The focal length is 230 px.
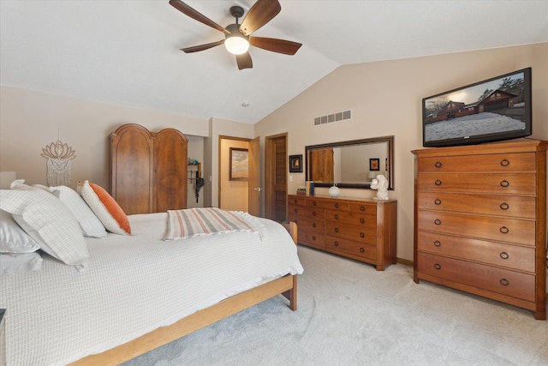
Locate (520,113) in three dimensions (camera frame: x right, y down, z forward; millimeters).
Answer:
(2127, -599, 2020)

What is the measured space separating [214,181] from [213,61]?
2.25 meters

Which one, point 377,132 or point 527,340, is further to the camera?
point 377,132

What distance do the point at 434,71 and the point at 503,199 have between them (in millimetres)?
1728

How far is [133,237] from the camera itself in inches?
64.4

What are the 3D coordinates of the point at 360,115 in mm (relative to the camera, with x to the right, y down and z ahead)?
(1328, -1034, 3572)

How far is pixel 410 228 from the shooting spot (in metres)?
3.08

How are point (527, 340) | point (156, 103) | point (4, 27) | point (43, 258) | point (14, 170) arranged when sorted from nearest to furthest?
point (43, 258) → point (527, 340) → point (4, 27) → point (14, 170) → point (156, 103)

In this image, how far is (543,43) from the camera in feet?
7.18

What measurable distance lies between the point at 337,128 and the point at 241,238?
2865 millimetres

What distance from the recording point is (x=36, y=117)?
10.7ft

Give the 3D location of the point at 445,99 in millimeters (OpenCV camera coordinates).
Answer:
(1899, -928, 2586)

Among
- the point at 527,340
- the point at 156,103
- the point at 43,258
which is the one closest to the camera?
the point at 43,258

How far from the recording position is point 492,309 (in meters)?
2.05

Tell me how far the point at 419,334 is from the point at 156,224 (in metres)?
2.28

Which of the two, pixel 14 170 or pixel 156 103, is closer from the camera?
pixel 14 170

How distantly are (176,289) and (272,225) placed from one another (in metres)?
0.91

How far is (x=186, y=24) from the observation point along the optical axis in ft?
8.80

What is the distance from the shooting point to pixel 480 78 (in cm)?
255

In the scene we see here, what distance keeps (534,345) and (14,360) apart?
2903mm

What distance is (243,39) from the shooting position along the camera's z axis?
7.84ft

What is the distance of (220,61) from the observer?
3361mm

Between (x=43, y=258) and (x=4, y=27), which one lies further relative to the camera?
(x=4, y=27)
